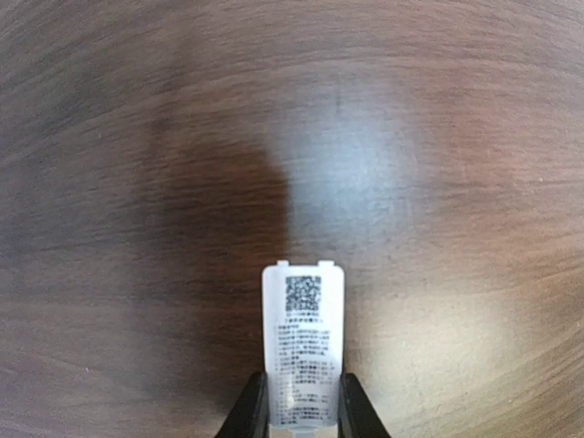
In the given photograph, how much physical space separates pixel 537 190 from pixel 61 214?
0.578ft

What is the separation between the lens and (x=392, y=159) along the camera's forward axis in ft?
0.29

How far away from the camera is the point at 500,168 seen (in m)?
0.09

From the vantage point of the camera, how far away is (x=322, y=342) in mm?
87

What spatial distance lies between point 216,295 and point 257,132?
0.168 ft

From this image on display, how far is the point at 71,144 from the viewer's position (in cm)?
8.6

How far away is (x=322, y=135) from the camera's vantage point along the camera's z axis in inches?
3.47

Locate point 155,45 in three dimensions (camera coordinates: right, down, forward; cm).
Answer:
(-4.9, -6.2, 8.3)

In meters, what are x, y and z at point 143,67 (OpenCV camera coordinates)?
(-0.052, -0.053, 0.084)

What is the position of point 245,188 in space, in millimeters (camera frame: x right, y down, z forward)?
(-16, -12, 89)

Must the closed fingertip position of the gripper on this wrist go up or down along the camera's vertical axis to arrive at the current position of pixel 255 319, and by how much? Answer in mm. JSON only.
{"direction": "up", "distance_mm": 24}

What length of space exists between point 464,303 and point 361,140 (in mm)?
66

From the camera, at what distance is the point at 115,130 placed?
0.09 meters

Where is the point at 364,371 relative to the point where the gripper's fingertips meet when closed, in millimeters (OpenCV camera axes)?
(21, -4, 3)

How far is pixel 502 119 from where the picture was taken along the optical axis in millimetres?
88

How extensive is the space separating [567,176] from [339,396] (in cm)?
12.0

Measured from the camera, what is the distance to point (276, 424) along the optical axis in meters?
0.08

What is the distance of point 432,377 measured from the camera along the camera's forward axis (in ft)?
0.32

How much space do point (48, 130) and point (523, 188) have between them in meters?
0.18

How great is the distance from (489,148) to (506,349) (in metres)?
0.08

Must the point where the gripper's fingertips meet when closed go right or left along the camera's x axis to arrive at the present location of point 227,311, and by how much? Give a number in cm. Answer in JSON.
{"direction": "left", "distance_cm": 2.4}

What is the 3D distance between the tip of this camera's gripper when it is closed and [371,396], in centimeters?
2.6
